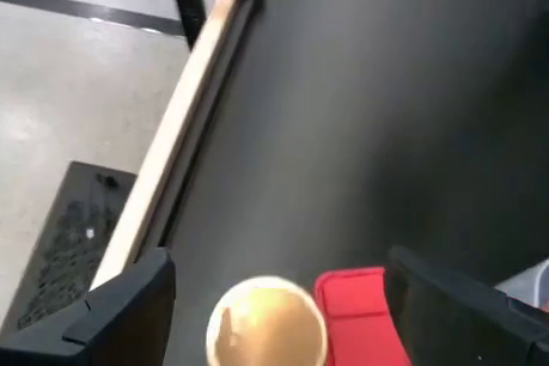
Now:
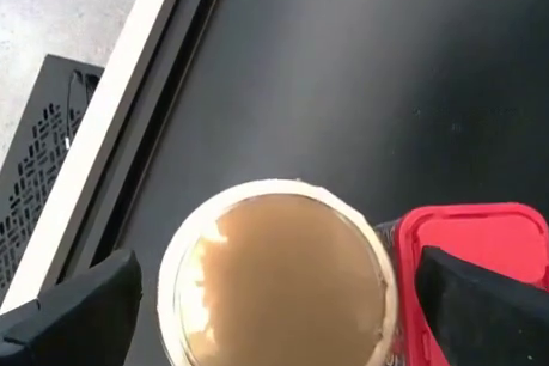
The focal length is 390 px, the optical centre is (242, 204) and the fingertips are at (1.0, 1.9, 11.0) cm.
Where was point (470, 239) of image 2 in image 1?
[352, 292]
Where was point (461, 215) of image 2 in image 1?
[346, 279]
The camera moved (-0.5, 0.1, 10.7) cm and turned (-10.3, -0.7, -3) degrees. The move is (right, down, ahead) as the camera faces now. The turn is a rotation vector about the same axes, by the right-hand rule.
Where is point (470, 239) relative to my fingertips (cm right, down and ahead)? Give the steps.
Match in image 1: (352, 292)
Lens distortion: small
With the camera's turn undone = (352, 292) rotated by (10.3, 0.7, 3) degrees = (352, 226)
Shift in x = 352 - 470 = -118 px
Pixels from centre = 352 - 242 = 110 px
Depth = (focal length · move right - pixels from centre · move ahead) / shift = (390 · (-0.5) - 110 · 10.7) / (-118) = (-195 - 1177) / (-118) = -1372 / (-118) = 11.6 cm
Right of the camera = (x - centre x) · depth / focal length = (470 - 242) · 11.6 / 390 = 6.8 cm
Down from the camera = (y - centre y) · depth / focal length = (239 - 204) · 11.6 / 390 = 1.0 cm
Offset = (right, down, depth) - fingertips = (6.8, 1.0, 11.6) - (1.0, 1.9, 11.0) = (5.8, -0.9, 0.6) cm
Is that point where the fingertips would close? no
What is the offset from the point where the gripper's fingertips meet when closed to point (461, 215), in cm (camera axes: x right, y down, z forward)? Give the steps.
Match in image 1: (346, 279)
Lens distortion: small
With the camera's turn undone = (346, 279) rotated by (10.3, 0.7, 3) degrees = (347, 213)
Shift in x = 347 - 461 = -114 px
Pixels from centre = 347 - 242 = 105 px
Depth = (focal length · move right - pixels from centre · move ahead) / shift = (390 · (-0.5) - 105 · 10.7) / (-114) = (-195 - 1123.5) / (-114) = -1318.5 / (-114) = 11.6 cm
Right of the camera = (x - centre x) · depth / focal length = (461 - 242) · 11.6 / 390 = 6.5 cm
Down from the camera = (y - centre y) · depth / focal length = (215 - 204) · 11.6 / 390 = 0.3 cm
Offset = (right, down, depth) - fingertips = (6.5, 0.3, 11.6) - (1.0, 1.9, 11.0) = (5.5, -1.6, 0.6) cm
Is that point where the fingertips would close? no
